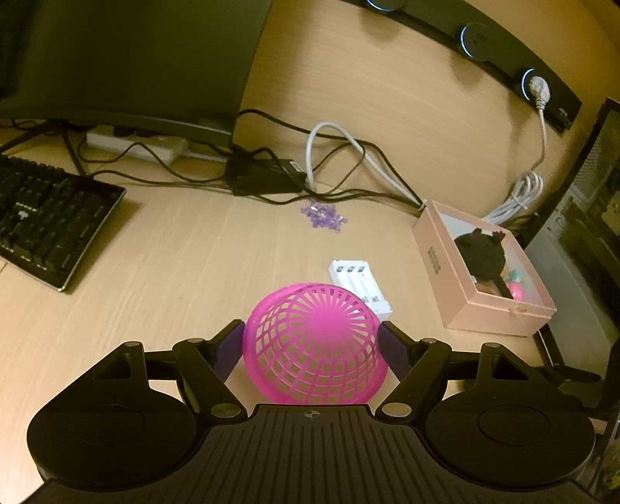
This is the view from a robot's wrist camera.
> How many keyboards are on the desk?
One keyboard
> what depth is the surface at (x=253, y=99) at
Roughly is fine.
383 millimetres.
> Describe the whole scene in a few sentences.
A black gripper holds a pink plastic basket above a light wooden desk. A dark monitor and a black keyboard are on the left, with tangled cables running along the back and a small pile of purple pieces near them. On the right is an open pink box with a dark fuzzy item inside, and a black strip with glowing blue rings is mounted on the wall.
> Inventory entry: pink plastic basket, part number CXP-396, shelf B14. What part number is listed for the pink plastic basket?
The part number listed is CXP-396.
> Determine the distance from the surface at (x=197, y=179) to the surface at (x=253, y=99). Roughly is fine.
144 millimetres.
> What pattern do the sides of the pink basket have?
An open lattice of holes
> Kindly provide the distance between the power strip at (x=504, y=50) and the surface at (x=197, y=358). Roughly is fine.
490 millimetres.
> Which is closer to the camera if you compare the surface at (x=395, y=194) and the power strip at (x=504, y=50)?
The power strip at (x=504, y=50).
